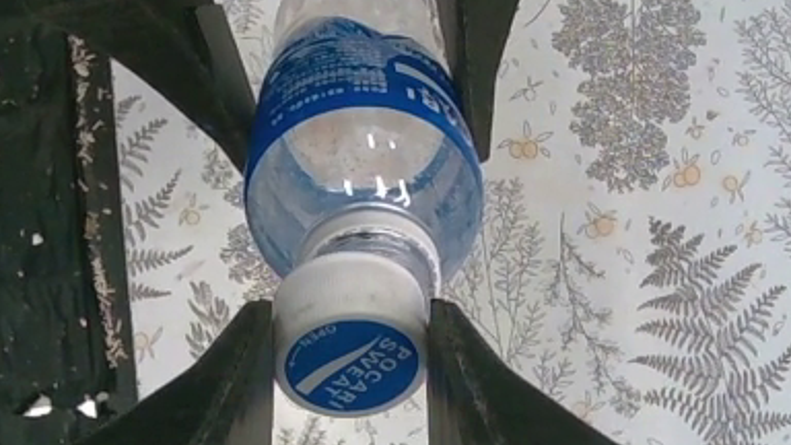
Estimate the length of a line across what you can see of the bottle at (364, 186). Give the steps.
Real span: about 5.8 cm
Edge pixels: (246, 186), (480, 186)
Span in the image = 480 - 246 = 234 px
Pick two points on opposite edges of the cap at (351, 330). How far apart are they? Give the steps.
Real span: about 3.1 cm
Edge pixels: (351, 252), (351, 415)
Span in the image = 415 - 252 = 163 px
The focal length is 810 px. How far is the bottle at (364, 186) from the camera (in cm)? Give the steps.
Depth = focal length * real span / span in the image = 810 * 5.8 / 234 = 20.1 cm
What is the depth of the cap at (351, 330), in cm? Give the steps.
Depth = focal length * real span / span in the image = 810 * 3.1 / 163 = 15.4 cm
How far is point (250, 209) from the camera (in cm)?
20.6
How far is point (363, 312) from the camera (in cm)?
14.1
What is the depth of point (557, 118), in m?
0.463
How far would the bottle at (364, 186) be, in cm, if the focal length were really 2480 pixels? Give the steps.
Depth = focal length * real span / span in the image = 2480 * 5.8 / 234 = 61.5 cm
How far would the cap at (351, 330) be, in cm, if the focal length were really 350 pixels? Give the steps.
Depth = focal length * real span / span in the image = 350 * 3.1 / 163 = 6.7 cm
